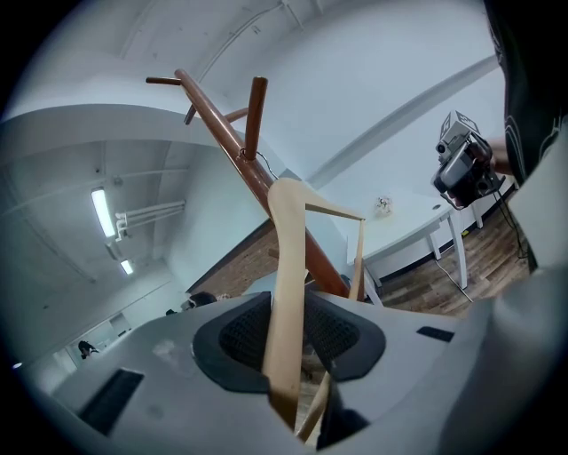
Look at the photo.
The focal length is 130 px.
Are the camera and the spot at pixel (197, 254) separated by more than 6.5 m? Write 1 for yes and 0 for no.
0
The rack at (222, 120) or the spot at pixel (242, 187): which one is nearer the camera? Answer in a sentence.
Between the rack at (222, 120) and the spot at pixel (242, 187), the one more in the foreground is the rack at (222, 120).
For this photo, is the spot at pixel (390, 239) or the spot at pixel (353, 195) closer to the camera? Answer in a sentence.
When the spot at pixel (390, 239) and the spot at pixel (353, 195) are compared by distance to the camera, the closer is the spot at pixel (390, 239).
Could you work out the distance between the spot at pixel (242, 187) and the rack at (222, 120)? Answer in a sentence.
The spot at pixel (242, 187) and the rack at (222, 120) are 1.53 m apart.
